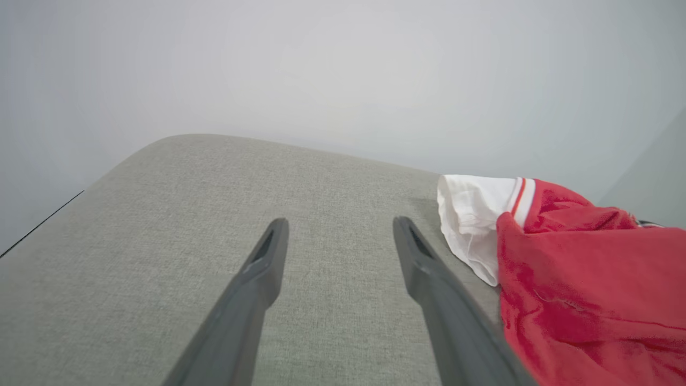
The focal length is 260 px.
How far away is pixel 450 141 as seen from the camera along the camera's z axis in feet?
1.87

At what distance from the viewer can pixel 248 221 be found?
252mm

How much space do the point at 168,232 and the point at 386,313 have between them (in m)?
0.20

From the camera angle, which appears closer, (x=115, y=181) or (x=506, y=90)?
(x=115, y=181)

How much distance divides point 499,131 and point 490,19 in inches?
8.84

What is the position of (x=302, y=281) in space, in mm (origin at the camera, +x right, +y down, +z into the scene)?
(-31, 76, 208)

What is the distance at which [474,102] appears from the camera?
520 millimetres

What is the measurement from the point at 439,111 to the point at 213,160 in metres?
0.43

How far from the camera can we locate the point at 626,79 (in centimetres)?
49.4

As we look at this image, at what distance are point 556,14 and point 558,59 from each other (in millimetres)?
83

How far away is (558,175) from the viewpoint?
2.072 feet

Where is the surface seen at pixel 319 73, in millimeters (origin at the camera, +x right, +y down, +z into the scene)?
(-41, -206, 482)

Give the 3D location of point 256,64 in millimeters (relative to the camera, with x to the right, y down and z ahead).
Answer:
(-155, -219, 471)

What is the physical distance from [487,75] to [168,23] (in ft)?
1.90

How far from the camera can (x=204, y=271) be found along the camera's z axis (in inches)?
8.12

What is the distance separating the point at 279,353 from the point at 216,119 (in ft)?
1.60

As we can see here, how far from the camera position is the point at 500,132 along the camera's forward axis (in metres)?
0.56

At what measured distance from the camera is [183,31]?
1.437ft

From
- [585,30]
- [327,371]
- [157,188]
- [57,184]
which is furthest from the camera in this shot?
[57,184]

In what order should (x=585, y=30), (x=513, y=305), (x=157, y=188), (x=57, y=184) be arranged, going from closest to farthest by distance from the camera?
(x=513, y=305) < (x=157, y=188) < (x=585, y=30) < (x=57, y=184)

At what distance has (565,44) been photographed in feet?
1.50

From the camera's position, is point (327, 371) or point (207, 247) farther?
point (207, 247)

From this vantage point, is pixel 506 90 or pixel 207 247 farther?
pixel 506 90
